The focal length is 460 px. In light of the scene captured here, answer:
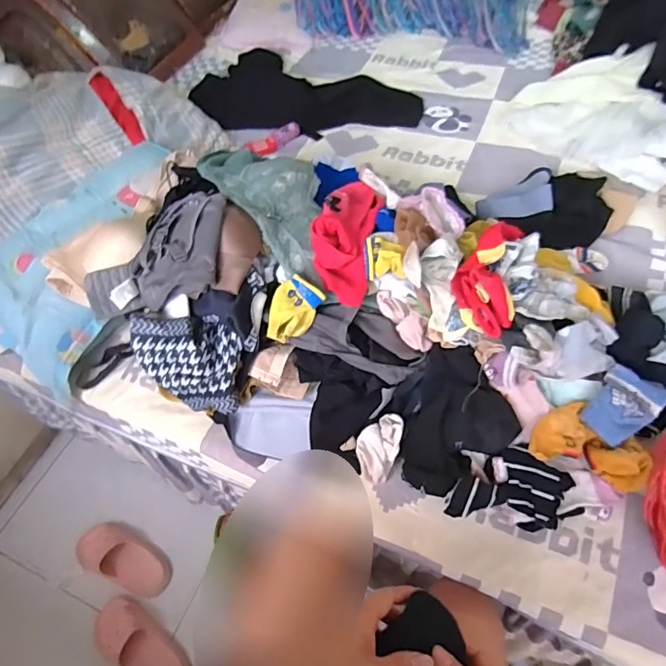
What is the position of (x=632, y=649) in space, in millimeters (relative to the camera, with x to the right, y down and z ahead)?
(347, 366, 535)

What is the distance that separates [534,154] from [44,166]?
1.015 meters

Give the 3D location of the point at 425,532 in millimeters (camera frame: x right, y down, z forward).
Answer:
(122, 264, 613)

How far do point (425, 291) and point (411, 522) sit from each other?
1.016ft

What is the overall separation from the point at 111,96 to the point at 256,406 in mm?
821

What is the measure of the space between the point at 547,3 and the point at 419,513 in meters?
1.499

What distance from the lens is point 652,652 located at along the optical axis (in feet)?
1.737

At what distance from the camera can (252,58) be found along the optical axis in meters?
1.259

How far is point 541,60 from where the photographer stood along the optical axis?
1236 mm

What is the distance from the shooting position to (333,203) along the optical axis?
71.4cm

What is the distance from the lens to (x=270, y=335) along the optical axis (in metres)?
0.621

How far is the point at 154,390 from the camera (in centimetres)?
75.8

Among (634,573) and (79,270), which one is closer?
(634,573)

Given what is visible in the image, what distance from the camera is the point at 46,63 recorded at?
43.37 inches

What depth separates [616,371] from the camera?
0.586m

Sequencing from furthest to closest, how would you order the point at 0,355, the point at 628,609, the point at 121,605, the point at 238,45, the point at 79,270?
the point at 238,45 → the point at 121,605 → the point at 0,355 → the point at 79,270 → the point at 628,609

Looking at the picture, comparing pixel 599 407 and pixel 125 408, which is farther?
pixel 125 408

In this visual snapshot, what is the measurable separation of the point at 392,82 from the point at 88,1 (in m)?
0.797

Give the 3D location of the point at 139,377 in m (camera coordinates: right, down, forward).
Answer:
(-0.318, 0.073, 0.762)

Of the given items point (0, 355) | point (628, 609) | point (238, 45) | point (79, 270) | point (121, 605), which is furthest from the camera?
point (238, 45)

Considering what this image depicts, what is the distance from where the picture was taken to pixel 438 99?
116.6cm

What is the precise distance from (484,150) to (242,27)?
86.4cm

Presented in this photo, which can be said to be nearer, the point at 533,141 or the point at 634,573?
the point at 634,573
